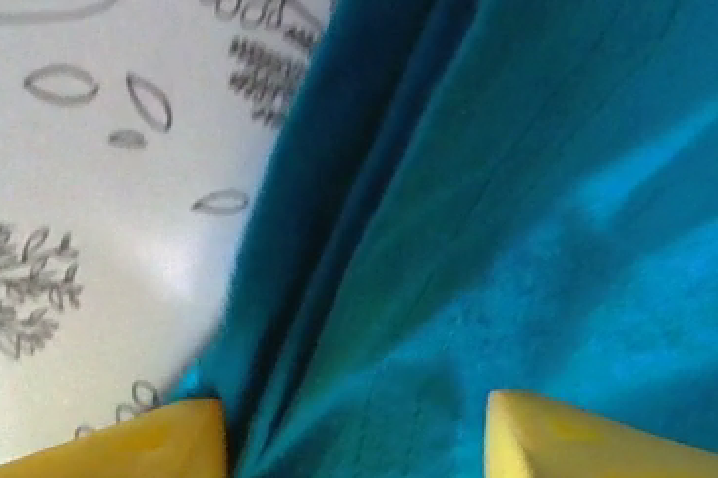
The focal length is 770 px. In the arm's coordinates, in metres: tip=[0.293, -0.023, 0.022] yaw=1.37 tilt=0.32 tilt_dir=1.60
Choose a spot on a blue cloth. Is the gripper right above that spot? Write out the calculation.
Blue cloth: pixel (622, 148)
Going straight down, the gripper lands at: (349, 416)
Offset right in the image ≈ 0.034 m
Offset up in the image ≈ 0.033 m
Image right, in the arm's axes = (cos(yaw), sin(yaw)) = (cos(1.37), sin(1.37)) = (0.199, 0.980)
Image up, in the arm's axes = (-sin(yaw), cos(yaw)) = (-0.980, 0.199)
Move = offset right · image right + offset up · image up = 0.034 · (0.199, 0.980) + 0.033 · (-0.980, 0.199) = (-0.026, 0.040) m
Target = tip + move = (0.293, -0.023) + (-0.026, 0.040) = (0.267, 0.017) m
Distance to move = √((-0.026)² + 0.040²) = 0.048 m
Lined up (within 0.02 m)? 0.048 ≥ 0.02, so no
